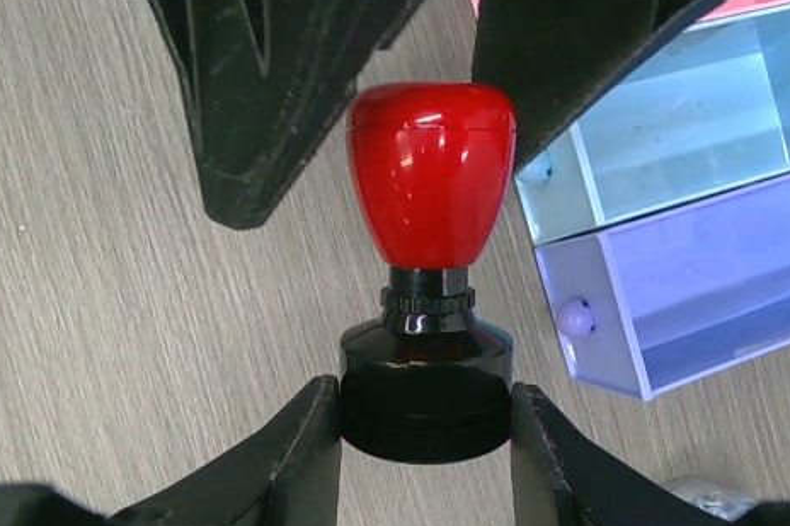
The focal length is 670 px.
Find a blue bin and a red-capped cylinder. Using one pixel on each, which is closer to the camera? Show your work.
Blue bin: at (685, 291), depth ≈ 36.5 cm
Red-capped cylinder: at (431, 145), depth ≈ 12.5 cm
Depths: 12.5 < 36.5
Closer: red-capped cylinder
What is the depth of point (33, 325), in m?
0.299
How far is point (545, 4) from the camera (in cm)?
15.7
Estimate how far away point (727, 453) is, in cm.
37.0
